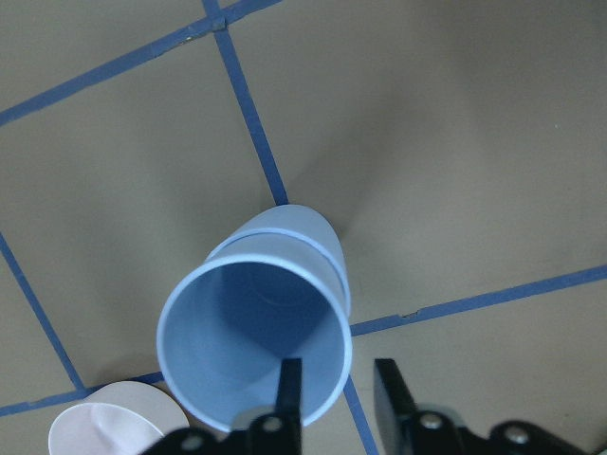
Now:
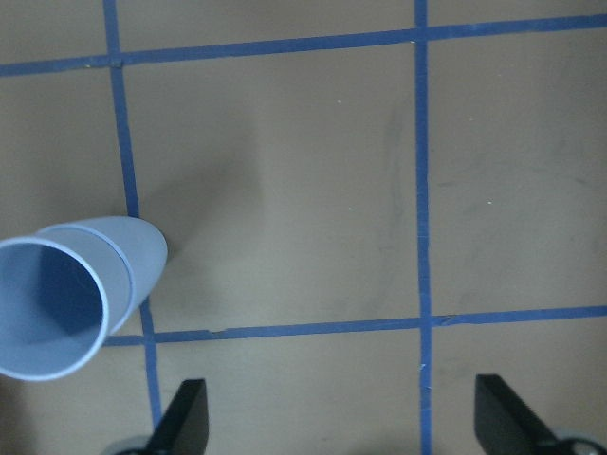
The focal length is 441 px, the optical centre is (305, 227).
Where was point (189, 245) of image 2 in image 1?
[354, 222]
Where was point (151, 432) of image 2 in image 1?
[355, 435]
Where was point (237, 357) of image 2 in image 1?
[439, 340]
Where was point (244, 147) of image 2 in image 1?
[399, 83]
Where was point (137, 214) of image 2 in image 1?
[289, 201]
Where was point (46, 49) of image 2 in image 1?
[139, 34]
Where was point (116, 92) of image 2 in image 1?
[228, 61]
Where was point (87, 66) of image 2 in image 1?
[188, 39]
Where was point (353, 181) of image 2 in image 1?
[557, 87]
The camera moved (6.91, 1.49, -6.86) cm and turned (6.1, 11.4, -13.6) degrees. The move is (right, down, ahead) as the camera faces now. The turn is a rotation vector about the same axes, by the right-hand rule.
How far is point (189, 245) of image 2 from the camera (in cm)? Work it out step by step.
Match in image 1: (354, 222)
Lens distortion: small
Corrected for the turn = (354, 222) rotated by (-6.1, -11.4, 13.6) degrees = (261, 270)
Disparity in x = 261 − 189 = 72 px
Pixels from centre = 261 − 305 = -44 px
Depth = (focal length × move right − pixels from centre × move ahead) ÷ disparity = (441 × 6.91 − (-44) × (-6.86)) ÷ 72 = (3047.31 − 301.84) ÷ 72 = 2745.47 ÷ 72 = 38.1 cm
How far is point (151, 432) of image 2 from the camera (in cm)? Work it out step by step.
Match in image 1: (355, 435)
Lens distortion: small
Corrected for the turn = (355, 435) rotated by (-6.1, -11.4, 13.6) degrees = (208, 493)
Disparity in y = 493 − 432 = 61 px
Pixels from centre = 493 − 227 = 266 px
Depth = (focal length × move down − pixels from centre × move ahead) ÷ disparity = (441 × 1.49 − 266 × (-6.86)) ÷ 61 = (657.09 − (-1824.76)) ÷ 61 = 2481.85 ÷ 61 = 40.7 cm
